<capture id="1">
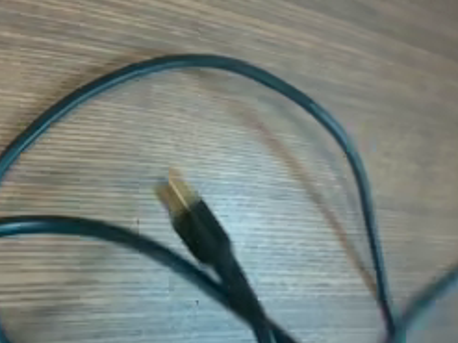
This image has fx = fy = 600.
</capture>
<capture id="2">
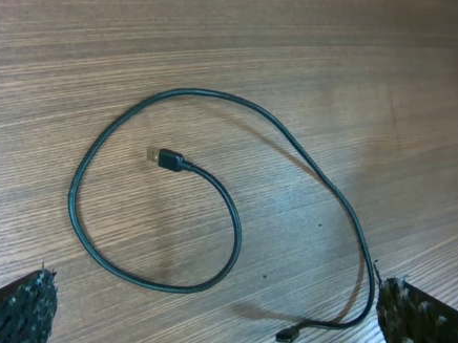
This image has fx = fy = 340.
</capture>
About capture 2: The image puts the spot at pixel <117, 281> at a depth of 10.5 inches.
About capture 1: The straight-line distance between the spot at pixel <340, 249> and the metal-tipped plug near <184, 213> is 4.3 inches.
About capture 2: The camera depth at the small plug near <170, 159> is 11.3 inches.
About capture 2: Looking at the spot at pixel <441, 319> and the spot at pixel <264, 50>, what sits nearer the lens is the spot at pixel <441, 319>.
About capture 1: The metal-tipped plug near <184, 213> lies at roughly 11.2 inches from the camera.
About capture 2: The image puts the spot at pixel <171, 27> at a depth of 12.3 inches.
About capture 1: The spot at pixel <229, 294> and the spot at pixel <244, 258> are 0.8 inches apart.
